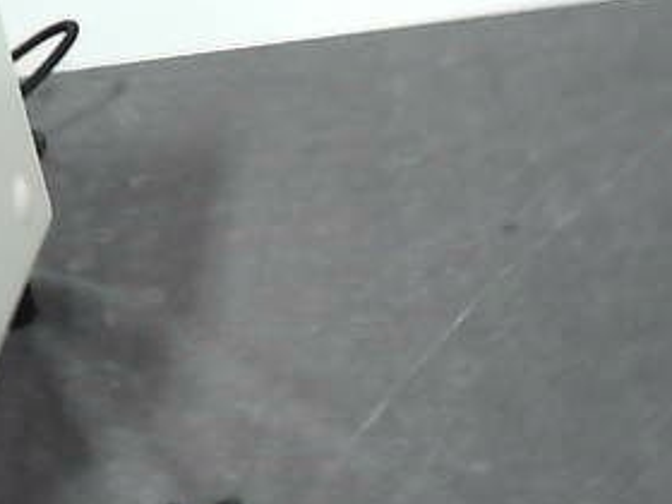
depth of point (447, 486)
Looks like 0.324 m.
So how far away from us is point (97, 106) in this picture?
It's 0.647 m away.
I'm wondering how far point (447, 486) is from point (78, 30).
It's about 0.435 m.
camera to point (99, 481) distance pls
Roughly 0.339 m from the viewpoint.
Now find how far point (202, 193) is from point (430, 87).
The distance is about 0.154 m.
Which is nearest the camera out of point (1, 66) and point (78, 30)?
Point (1, 66) is in front.
